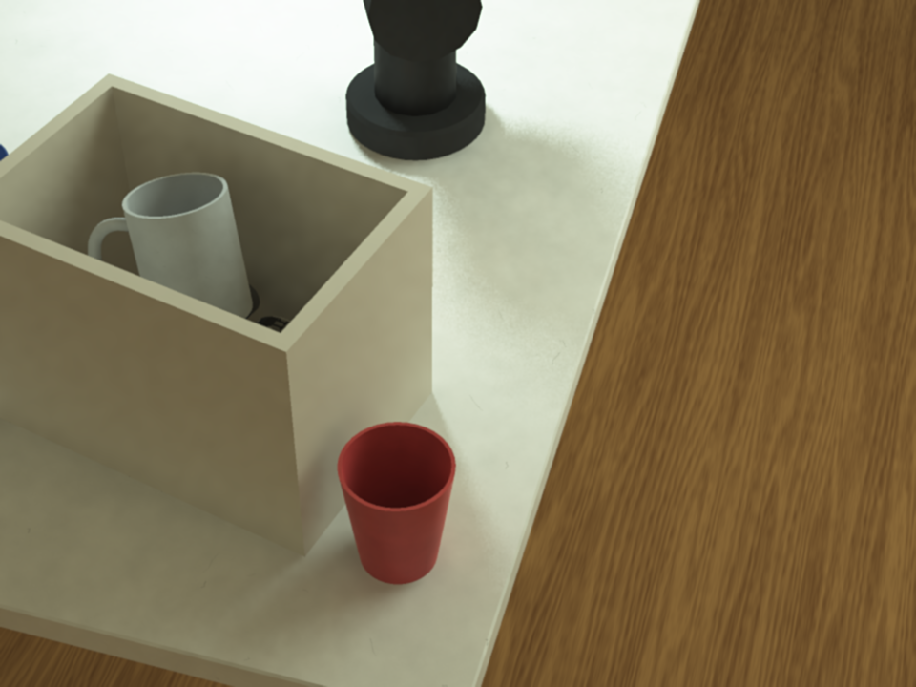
Please report the distance between the lens and the cup at (x=397, y=481).
Answer: Roughly 1.20 metres.
Depth to the mug at (x=184, y=239), please.
Answer: It's about 1.16 metres away.
Let me know the depth of the spot at (x=66, y=161).
Answer: Depth: 1.24 metres.
Estimate how far from the lens the spot at (x=166, y=409) is.
Answer: The camera is 1.17 metres from the spot at (x=166, y=409).
Depth estimate for the spot at (x=402, y=152), please.
Answer: It's roughly 1.54 metres from the lens.
Tell me the distance from the viewpoint to the spot at (x=539, y=152).
Answer: Approximately 1.57 metres.
